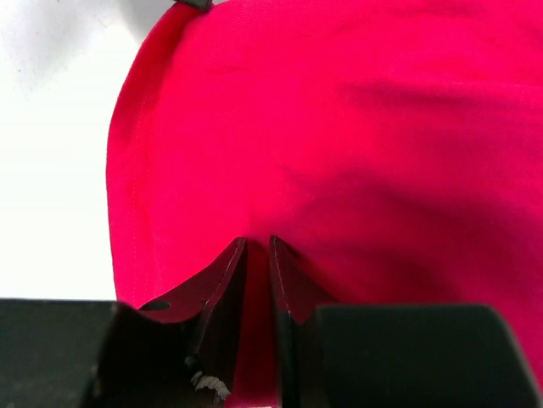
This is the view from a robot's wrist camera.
Question: Which of the two, the surface at column 172, row 284 or the surface at column 272, row 167, is further from the camera?
Answer: the surface at column 172, row 284

Question: For the log: distance between the surface at column 299, row 148 and the surface at column 172, row 284? Round it.
Answer: 9 centimeters

Question: Distance of the surface at column 327, row 112 from the lens? Round it.
Answer: 13 centimeters

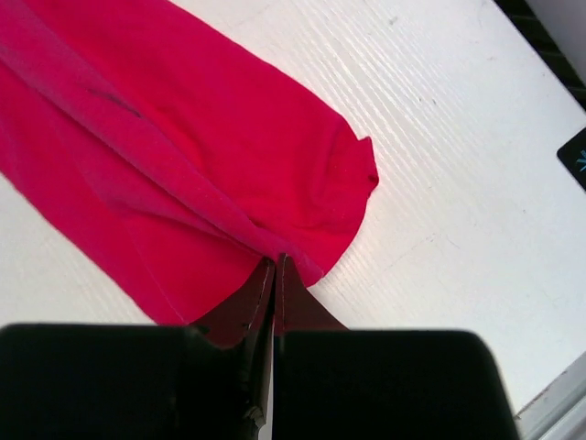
Question: Which of the two, the surface at column 336, row 378 or the surface at column 110, row 60, is further from the camera?
Answer: the surface at column 110, row 60

Question: For the log: distance between the surface at column 244, row 62 and the surface at column 321, row 280? Round it.
Answer: 15 centimeters

Question: Distance of the surface at column 472, row 244 from the lens? Round it.
Answer: 24 centimeters

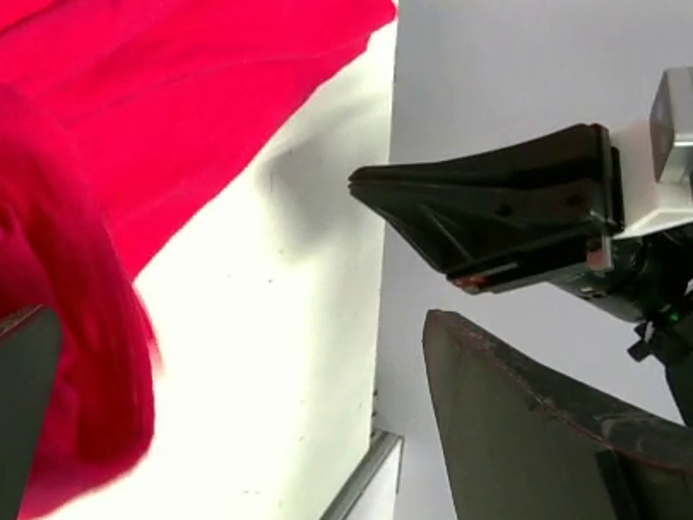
Question: Which of the two, the surface at column 82, row 96 or the surface at column 444, row 380, is further from the camera?
Answer: the surface at column 82, row 96

Question: For the log: distance between the surface at column 170, row 440 and the surface at column 444, row 380? Round it.
Answer: 28 centimeters

Question: Distance of the surface at column 264, row 313 from the lens? Round it.
Answer: 44 centimeters

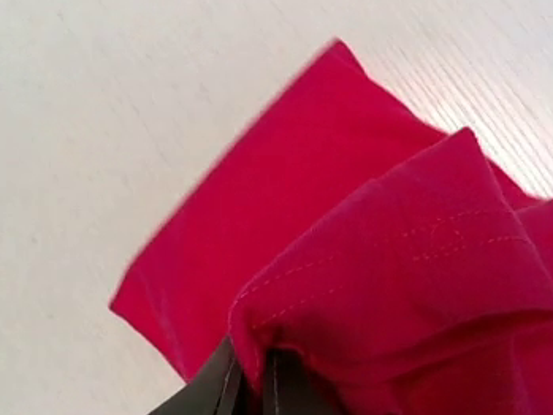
Question: Which of the two, the surface at column 260, row 338 or the surface at column 542, row 355, is further from the camera?
Answer: the surface at column 542, row 355

Question: For the log: distance between the surface at column 545, row 300 and the surface at column 260, row 338? Round it.
Answer: 6 centimeters

Question: Distance of the surface at column 284, row 86 from the lens? Round it.
Answer: 29 centimeters

